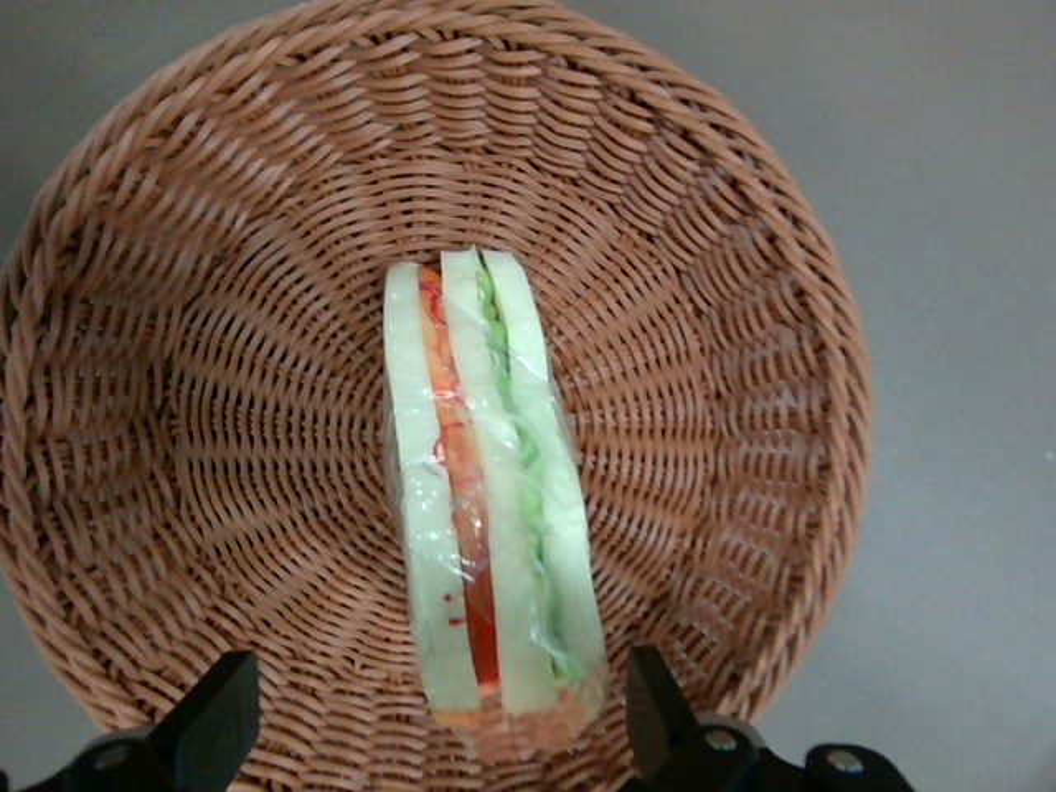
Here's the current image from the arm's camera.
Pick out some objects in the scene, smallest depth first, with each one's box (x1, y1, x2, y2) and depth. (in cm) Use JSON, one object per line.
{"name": "wrapped sandwich", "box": [384, 249, 606, 754], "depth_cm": 16.5}
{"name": "brown wicker basket", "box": [0, 0, 870, 790], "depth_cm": 24.8}

